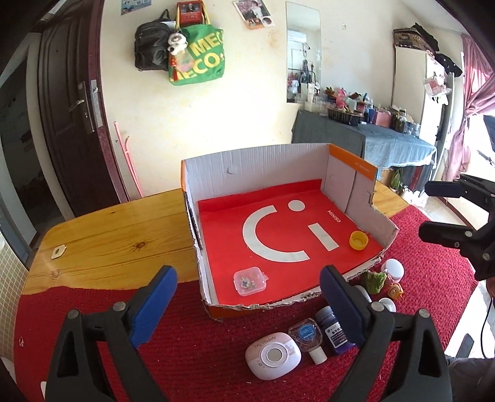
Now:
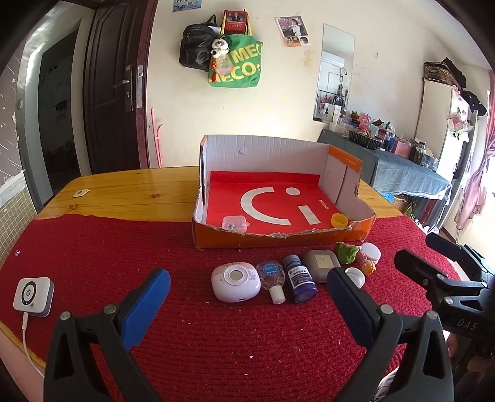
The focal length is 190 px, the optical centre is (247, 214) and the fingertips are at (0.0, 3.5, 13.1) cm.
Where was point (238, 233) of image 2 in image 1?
[264, 307]
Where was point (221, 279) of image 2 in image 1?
[260, 363]
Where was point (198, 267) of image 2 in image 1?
[224, 345]
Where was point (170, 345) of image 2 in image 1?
out of view
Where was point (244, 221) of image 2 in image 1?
[260, 273]
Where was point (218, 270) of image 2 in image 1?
[252, 352]
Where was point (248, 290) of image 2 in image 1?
[290, 365]
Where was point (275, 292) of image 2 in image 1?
[316, 355]
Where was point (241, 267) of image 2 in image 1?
[277, 344]
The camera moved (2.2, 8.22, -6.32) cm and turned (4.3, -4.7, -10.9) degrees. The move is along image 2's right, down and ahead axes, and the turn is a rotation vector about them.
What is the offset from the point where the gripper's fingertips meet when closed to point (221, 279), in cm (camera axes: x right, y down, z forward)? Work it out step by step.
Match in image 1: (260, 363)
Lens distortion: too large to triangulate
Estimated depth ≈ 18.9 cm
Right of the camera ≈ -2.8 cm
Down from the camera ≈ 6.8 cm
Offset = (right, down, depth) − fingertips = (-2.8, 6.8, 18.9) − (0.0, 3.5, 13.1) = (-2.8, 3.3, 5.8) cm
Between the fingers? no
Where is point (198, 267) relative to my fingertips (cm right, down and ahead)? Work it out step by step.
Match in image 1: (224, 345)
Lens distortion: too large to triangulate
Estimated depth ≈ 22.6 cm
Right of the camera ≈ -6.2 cm
Down from the camera ≈ 6.7 cm
Offset = (right, down, depth) − fingertips = (-6.2, 6.7, 22.6) − (0.0, 3.5, 13.1) = (-6.2, 3.2, 9.5) cm
Between the fingers? no
